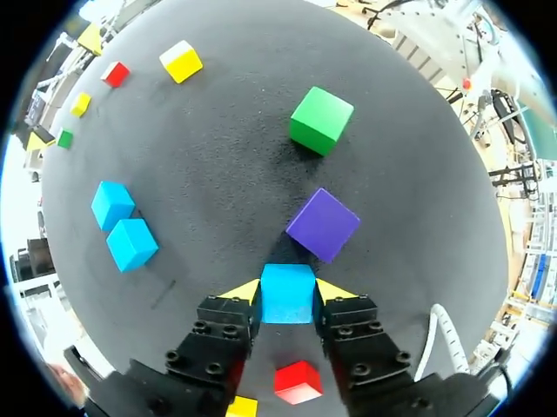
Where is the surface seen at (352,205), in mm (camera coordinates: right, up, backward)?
(46, 5, -125)

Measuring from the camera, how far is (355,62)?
0.416ft

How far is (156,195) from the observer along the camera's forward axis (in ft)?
0.400

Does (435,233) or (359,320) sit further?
(435,233)

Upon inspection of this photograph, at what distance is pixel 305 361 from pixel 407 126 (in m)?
0.231

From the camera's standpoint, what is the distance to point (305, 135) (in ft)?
0.353

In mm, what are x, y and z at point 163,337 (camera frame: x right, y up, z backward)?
(-124, -126, -119)

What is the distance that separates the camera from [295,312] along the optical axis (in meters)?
0.095

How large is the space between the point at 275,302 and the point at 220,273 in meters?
0.051

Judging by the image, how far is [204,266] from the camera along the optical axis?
0.401ft

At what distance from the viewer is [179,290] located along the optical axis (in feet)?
0.398

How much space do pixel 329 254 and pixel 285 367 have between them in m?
0.122

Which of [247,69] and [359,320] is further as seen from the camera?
[247,69]

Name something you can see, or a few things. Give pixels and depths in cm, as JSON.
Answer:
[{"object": "blue cube", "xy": [286, 293], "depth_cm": 9.5}, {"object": "green cube", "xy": [321, 119], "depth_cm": 9.5}, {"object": "purple cube", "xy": [323, 226], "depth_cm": 9.4}]

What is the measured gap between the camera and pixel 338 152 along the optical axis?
12.5cm

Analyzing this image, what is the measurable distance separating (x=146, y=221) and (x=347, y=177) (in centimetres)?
16.5

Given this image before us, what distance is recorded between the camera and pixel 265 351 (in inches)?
4.79
